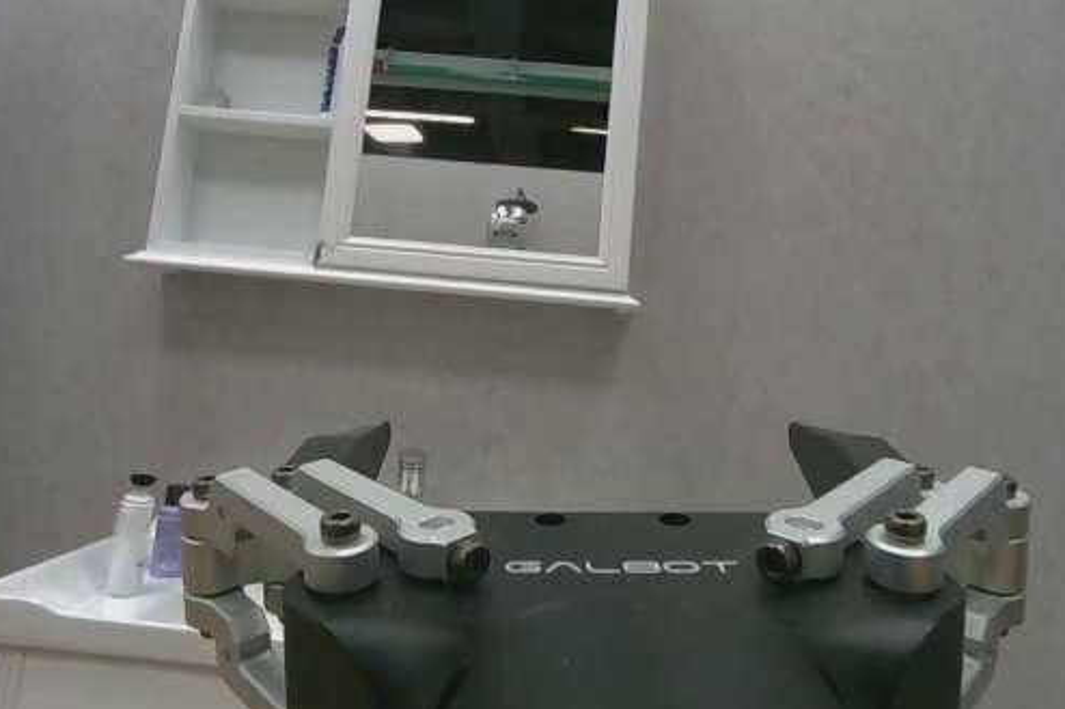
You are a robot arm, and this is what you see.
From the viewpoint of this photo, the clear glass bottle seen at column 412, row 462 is 1239 mm away.
